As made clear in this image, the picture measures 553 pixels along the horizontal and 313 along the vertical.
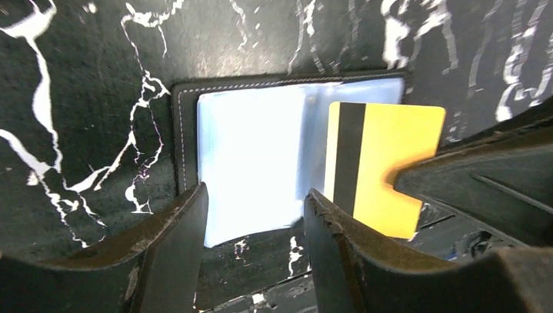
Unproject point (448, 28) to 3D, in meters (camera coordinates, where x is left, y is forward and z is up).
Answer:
(-0.115, 0.227, 0.087)

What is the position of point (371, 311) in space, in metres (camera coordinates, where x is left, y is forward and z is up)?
(-0.018, 0.064, -0.030)

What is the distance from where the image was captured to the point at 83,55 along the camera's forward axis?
13.6 centimetres

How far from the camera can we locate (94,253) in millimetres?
73

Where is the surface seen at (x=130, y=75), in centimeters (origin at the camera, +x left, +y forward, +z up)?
(6.7, 14.8, 3.7)

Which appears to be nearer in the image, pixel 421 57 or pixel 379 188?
pixel 379 188

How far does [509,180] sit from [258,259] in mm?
162

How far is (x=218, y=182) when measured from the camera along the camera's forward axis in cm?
18.6

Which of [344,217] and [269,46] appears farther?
[269,46]

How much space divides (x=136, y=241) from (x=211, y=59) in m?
0.107

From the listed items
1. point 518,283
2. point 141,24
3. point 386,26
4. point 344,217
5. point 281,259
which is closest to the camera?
point 518,283

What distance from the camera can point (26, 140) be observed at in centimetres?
14.0

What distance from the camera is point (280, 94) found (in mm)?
184

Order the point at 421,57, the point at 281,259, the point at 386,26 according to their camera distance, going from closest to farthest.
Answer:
the point at 386,26
the point at 421,57
the point at 281,259

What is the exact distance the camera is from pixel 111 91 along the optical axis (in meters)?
0.147

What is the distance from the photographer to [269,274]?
0.847 ft

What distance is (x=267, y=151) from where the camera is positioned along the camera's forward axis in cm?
19.4

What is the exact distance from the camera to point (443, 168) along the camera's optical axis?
167 millimetres

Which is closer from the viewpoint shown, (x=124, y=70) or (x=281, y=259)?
(x=124, y=70)

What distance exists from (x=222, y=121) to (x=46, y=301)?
13.5 centimetres

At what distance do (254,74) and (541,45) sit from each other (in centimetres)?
26.2

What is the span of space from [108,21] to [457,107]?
0.255 m

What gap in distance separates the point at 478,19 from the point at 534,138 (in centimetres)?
12.6
